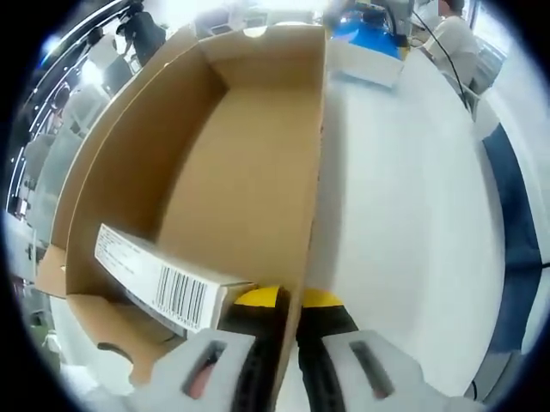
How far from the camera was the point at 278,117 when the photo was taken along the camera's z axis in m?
0.18

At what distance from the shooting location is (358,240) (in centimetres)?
13.3

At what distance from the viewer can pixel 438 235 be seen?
4.85 inches

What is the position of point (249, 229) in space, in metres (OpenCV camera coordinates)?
(-0.028, 0.016, 0.142)

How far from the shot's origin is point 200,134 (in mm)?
179

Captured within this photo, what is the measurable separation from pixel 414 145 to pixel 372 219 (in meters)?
0.11

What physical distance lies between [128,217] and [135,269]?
7.3 centimetres

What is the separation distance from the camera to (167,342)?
82 millimetres

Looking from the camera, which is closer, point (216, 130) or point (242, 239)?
point (242, 239)

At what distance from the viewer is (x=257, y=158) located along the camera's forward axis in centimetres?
16.4

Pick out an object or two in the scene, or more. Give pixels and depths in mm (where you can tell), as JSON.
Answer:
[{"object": "blue pack", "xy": [365, 39]}, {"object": "white carton", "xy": [159, 279], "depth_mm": 73}]

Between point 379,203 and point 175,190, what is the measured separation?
0.634 feet

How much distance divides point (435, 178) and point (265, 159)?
18.0cm

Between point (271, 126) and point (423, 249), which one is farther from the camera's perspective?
point (271, 126)

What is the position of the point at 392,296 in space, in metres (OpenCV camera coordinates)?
(0.086, 0.069, 0.114)

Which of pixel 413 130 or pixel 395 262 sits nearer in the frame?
pixel 395 262

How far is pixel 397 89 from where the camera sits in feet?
0.63

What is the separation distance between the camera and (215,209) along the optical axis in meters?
0.15
